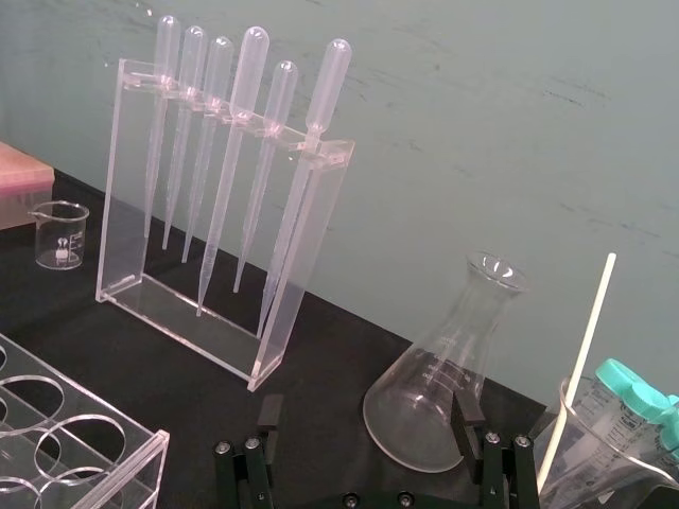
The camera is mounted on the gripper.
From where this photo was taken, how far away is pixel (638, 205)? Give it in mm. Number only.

544

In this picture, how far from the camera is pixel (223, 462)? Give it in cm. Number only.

14.1

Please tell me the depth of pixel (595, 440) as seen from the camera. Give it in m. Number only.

0.253

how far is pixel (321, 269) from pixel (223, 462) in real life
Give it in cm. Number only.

60.4

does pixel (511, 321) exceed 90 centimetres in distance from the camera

No

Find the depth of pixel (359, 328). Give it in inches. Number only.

16.9

